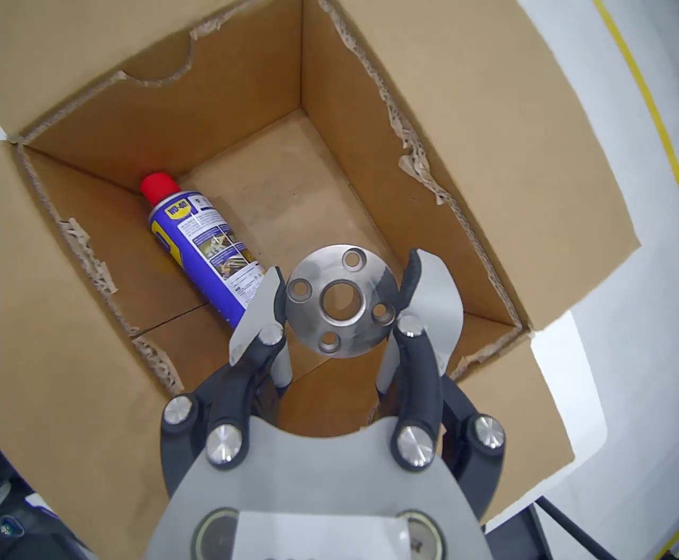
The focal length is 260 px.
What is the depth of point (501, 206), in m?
0.172
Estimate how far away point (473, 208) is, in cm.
17.0
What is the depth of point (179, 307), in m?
0.226
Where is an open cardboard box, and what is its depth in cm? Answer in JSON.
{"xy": [372, 106], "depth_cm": 18.1}
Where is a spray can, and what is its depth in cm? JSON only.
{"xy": [202, 248], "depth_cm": 24.1}
